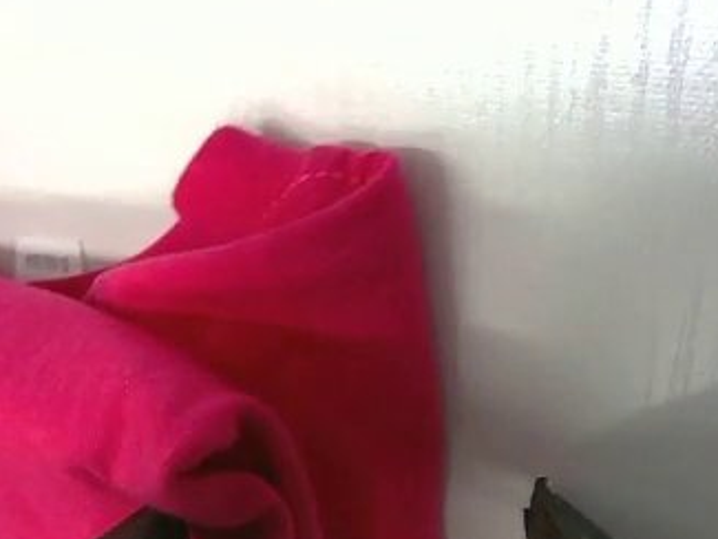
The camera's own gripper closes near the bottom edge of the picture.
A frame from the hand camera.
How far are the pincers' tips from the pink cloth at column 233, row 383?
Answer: 3.1 centimetres
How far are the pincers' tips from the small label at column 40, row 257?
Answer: 10.9 centimetres
